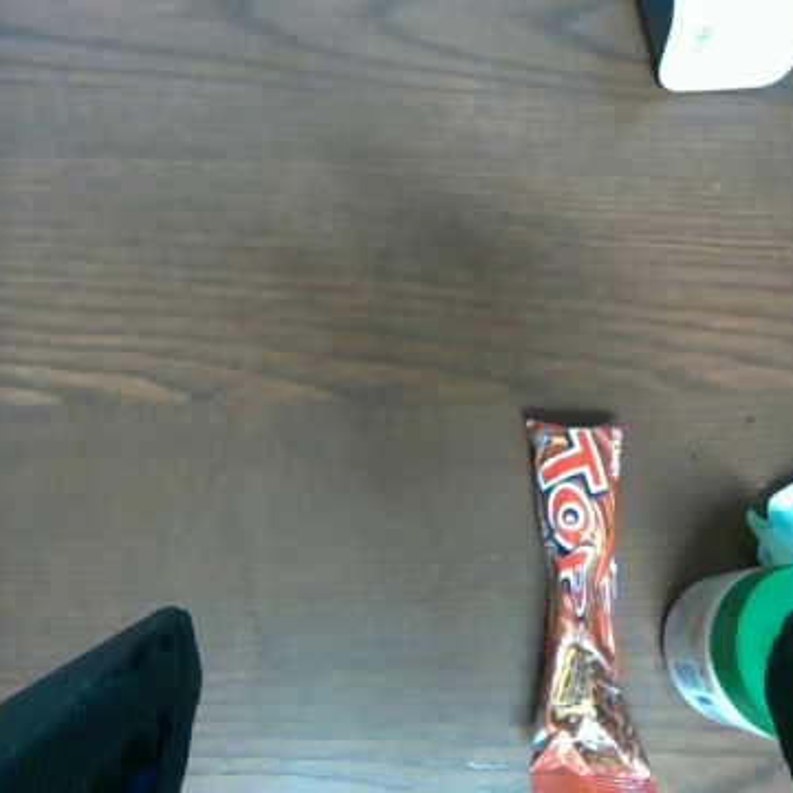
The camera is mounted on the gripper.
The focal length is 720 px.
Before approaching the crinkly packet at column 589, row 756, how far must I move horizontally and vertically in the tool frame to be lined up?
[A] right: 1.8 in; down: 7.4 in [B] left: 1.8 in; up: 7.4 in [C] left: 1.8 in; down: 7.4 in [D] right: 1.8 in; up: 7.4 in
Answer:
A
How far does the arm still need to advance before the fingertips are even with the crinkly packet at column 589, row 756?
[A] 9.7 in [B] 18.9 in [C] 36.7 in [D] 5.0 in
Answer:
D
